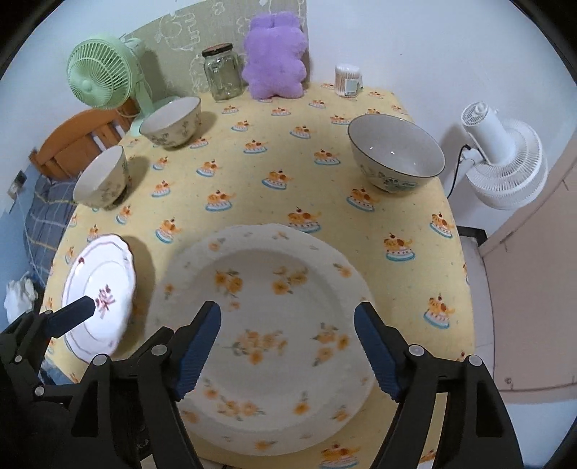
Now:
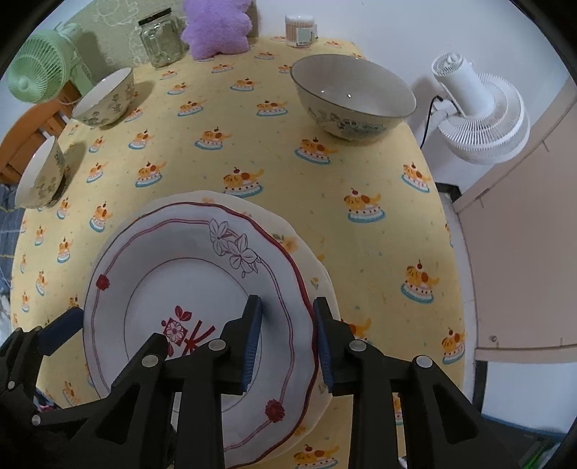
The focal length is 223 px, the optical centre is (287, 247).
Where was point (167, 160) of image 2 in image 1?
[236, 191]
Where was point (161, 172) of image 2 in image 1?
[231, 202]
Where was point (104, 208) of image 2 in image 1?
[172, 223]
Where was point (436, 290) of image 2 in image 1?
[452, 319]
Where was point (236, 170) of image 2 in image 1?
[299, 210]
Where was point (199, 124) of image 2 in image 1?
[264, 164]
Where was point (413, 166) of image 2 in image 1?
[440, 215]
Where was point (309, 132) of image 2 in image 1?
[358, 183]
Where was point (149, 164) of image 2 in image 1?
[218, 192]
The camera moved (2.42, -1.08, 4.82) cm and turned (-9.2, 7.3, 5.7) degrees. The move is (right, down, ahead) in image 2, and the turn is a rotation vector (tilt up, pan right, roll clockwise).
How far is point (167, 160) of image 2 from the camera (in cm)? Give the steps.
In image 1: (236, 191)
Lens distortion: too large to triangulate
Depth by eye ≈ 21.3 cm
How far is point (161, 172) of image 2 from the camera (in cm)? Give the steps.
In image 1: (231, 202)
Lens distortion: too large to triangulate
Depth by eye ≈ 20.8 cm
